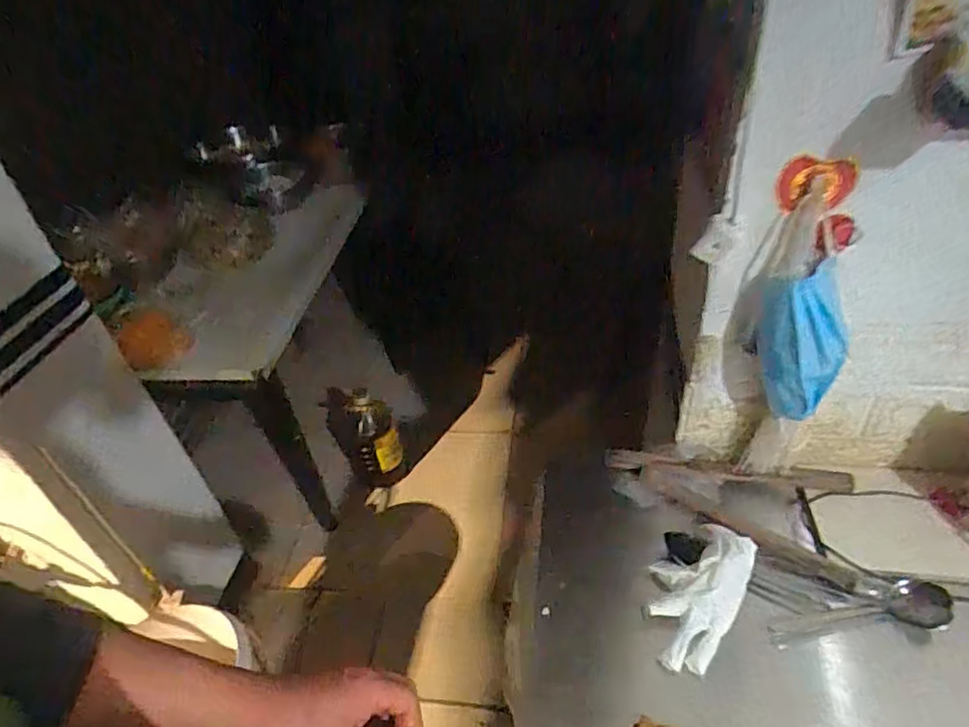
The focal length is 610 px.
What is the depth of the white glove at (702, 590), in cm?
61.0
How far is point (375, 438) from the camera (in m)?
1.729
